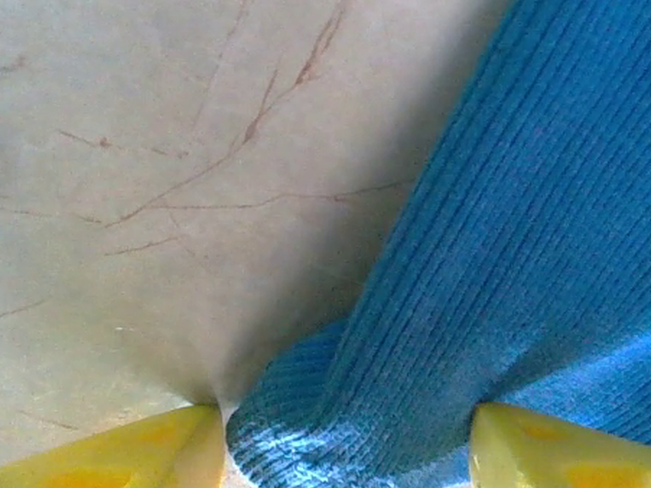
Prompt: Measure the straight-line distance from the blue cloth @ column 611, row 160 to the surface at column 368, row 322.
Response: around 3.8 centimetres

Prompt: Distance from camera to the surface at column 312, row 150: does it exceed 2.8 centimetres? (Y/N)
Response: Y

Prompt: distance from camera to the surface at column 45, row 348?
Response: around 7.5 centimetres

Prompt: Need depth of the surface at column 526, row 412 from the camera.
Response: around 8.5 centimetres

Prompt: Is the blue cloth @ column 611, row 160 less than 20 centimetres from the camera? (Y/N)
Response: Y

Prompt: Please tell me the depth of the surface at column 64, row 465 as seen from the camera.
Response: around 7.2 centimetres

